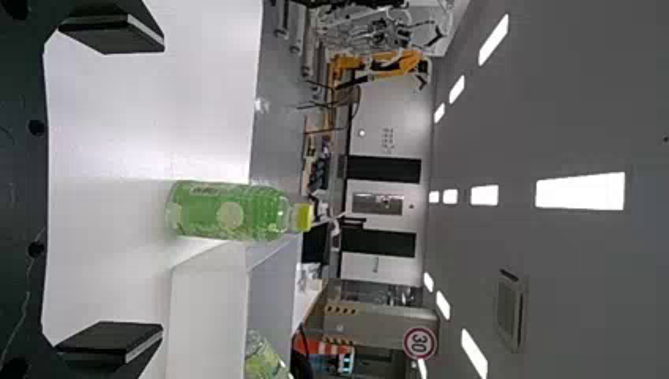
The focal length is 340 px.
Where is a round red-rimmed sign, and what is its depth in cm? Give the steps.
Pixel: (418, 337)
Endpoints: (404, 343), (436, 343)
Apparent size = 436 - 404 = 32 px
Physical size ≈ 44.0 cm
Distance from the camera = focal length × physical size / apparent size = 340 × 44.0 / 32 = 467.5 cm
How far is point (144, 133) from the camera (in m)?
0.324
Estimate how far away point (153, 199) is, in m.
0.346
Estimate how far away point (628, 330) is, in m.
2.195
